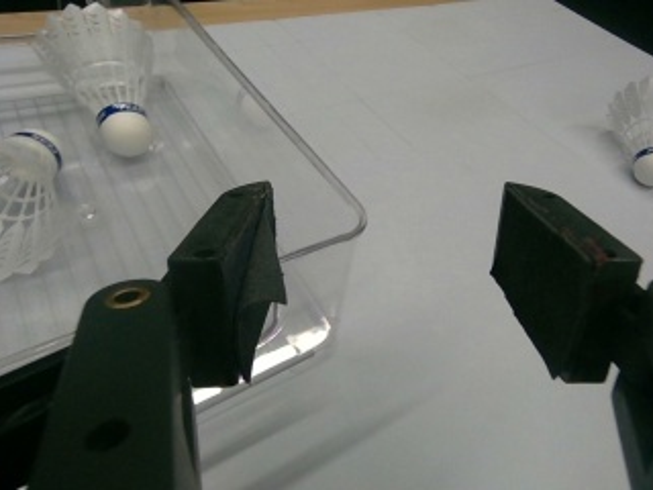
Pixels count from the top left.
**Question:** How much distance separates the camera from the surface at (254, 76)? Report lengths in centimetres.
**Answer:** 36

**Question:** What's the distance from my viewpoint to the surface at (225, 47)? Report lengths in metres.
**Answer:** 0.38

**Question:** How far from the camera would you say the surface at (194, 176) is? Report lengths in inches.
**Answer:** 11

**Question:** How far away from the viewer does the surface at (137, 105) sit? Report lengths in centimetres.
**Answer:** 27

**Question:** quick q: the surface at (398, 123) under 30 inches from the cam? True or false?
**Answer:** true

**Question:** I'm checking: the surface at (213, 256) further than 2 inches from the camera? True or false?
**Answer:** true

